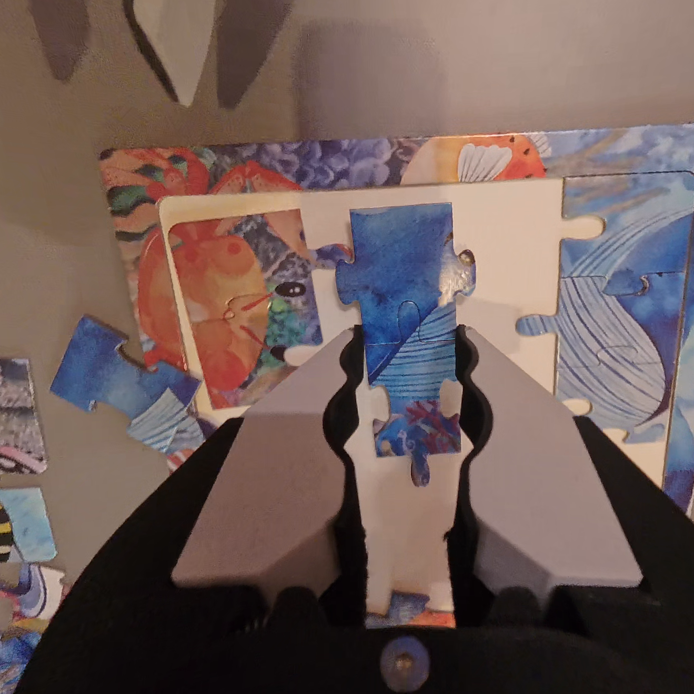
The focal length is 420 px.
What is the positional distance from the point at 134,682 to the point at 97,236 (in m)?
0.148

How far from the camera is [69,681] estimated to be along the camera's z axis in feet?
0.179

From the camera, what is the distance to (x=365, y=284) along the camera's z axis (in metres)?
0.156

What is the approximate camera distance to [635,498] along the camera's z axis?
0.217 ft

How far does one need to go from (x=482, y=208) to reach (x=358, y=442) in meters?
0.100

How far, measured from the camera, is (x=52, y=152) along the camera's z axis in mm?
160

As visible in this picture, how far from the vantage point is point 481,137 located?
142 mm

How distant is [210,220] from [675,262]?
168mm

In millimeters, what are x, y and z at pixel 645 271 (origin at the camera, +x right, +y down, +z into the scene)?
(111, -28, 143)

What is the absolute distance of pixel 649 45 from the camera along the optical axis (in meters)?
0.130

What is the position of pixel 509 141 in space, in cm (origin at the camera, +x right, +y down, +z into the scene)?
(5.6, -6.9, 14.1)

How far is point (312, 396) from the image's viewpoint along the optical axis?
0.330 feet

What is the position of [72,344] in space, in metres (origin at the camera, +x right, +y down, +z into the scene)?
(-0.097, 0.000, 0.174)

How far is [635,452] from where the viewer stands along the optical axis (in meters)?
0.156

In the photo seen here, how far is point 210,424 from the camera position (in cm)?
17.4
